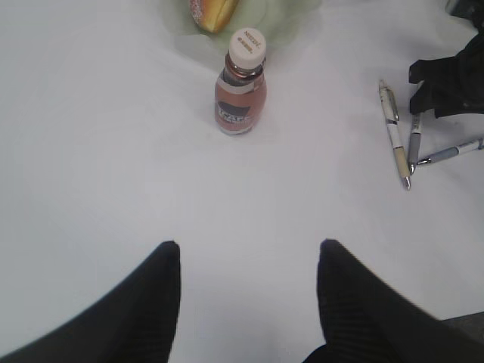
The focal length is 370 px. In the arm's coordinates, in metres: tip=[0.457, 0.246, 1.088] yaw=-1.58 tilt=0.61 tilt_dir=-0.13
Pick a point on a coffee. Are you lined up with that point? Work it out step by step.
Coffee: pixel (240, 82)
Where the gripper would land if lowered straight down: (221, 261)
Offset right in the picture ≈ 0.011 m
Offset up in the picture ≈ 0.166 m
Picture right, in the arm's axes = (cos(yaw), sin(yaw)) = (cos(-1.58), sin(-1.58)) = (-0.009, -1.000)
Picture up, in the arm's axes = (-sin(yaw), cos(yaw)) = (1.000, -0.009)
Move = offset right × picture right + offset up × picture up = 0.011 × (-0.009, -1.000) + 0.166 × (1.000, -0.009) = (0.166, -0.012) m
New position = tip + move = (0.457, 0.246) + (0.166, -0.012) = (0.623, 0.234) m
Length of the move = √(0.166² + (-0.012)²) = 0.166 m
Lined up (within 0.02 m)? 0.166 ≥ 0.02, so no
